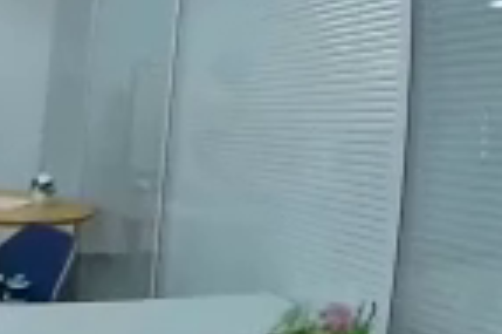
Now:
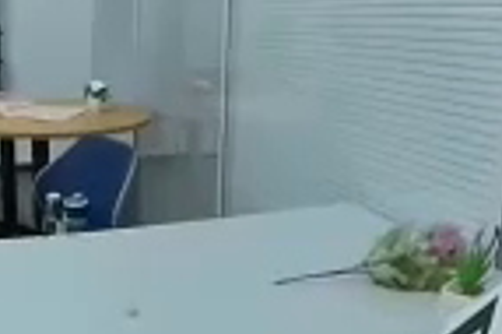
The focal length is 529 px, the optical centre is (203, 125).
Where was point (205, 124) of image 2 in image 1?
[143, 222]
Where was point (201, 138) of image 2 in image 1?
[139, 236]
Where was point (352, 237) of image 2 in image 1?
[262, 316]
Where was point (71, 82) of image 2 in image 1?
[19, 175]
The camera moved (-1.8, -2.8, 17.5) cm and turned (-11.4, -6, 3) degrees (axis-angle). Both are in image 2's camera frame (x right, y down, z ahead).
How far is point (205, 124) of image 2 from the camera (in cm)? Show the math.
In image 1: (143, 222)
Lens distortion: small
With the camera's turn undone = (143, 222) rotated by (11.4, 6, -3) degrees = (202, 117)
Parallax in y = 117 - 124 = -7 px, too small to triangulate
Depth by eye ≈ 200.6 cm
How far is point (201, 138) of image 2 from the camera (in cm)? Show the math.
In image 1: (139, 236)
Lens distortion: small
With the camera's turn undone = (139, 236) rotated by (11.4, 6, -3) degrees = (199, 130)
Parallax in y = 130 - 138 = -8 px, too small to triangulate
Depth by eye ≈ 204.8 cm
